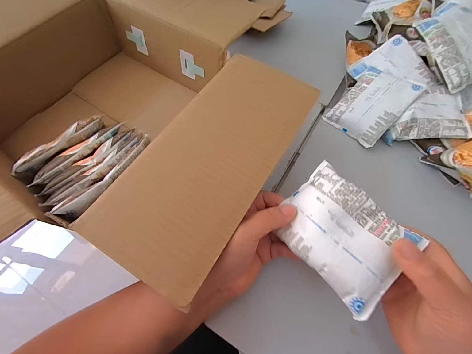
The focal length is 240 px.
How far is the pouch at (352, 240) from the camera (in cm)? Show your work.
Edge pixels: (288, 197), (394, 282)
True span ≈ 13.4 cm
Span in the image = √((394 − 288)² + (282 − 197)²) = 136 px
Depth = focal length × true span / span in the image = 240 × 13.4 / 136 = 23.6 cm
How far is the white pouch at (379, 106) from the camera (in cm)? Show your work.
Edge pixels: (322, 118), (425, 87)
True span ≈ 17.8 cm
Span in the image = √((425 − 322)² + (118 − 87)²) = 108 px
Depth = focal length × true span / span in the image = 240 × 17.8 / 108 = 39.6 cm
